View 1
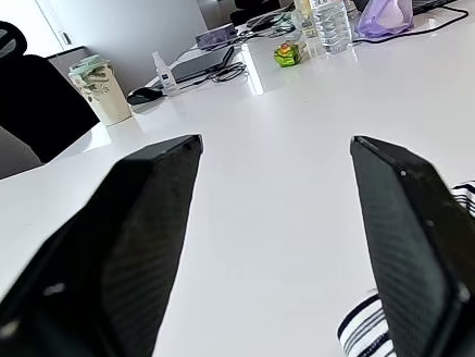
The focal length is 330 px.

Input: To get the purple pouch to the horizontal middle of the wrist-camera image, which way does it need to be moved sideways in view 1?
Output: left
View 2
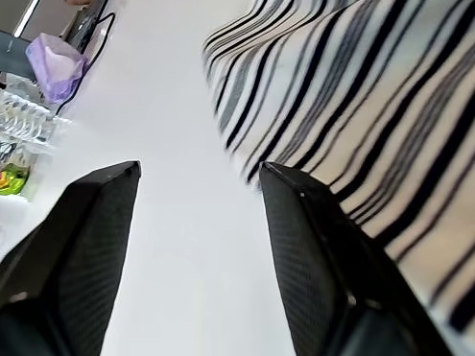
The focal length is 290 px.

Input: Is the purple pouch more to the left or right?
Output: left
